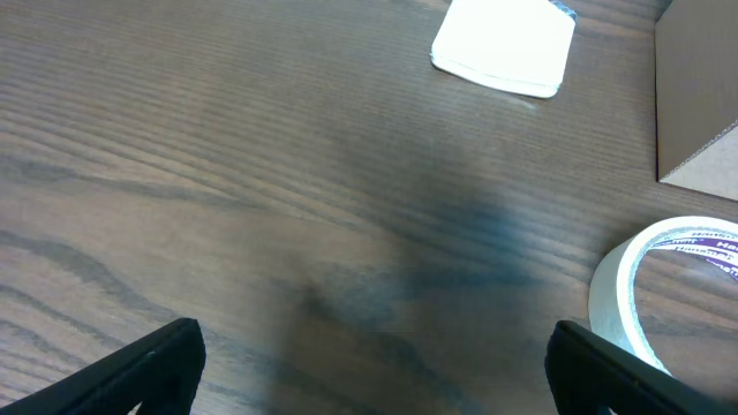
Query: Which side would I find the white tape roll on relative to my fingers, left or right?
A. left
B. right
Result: B. right
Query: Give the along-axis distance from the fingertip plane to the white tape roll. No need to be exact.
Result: 3in
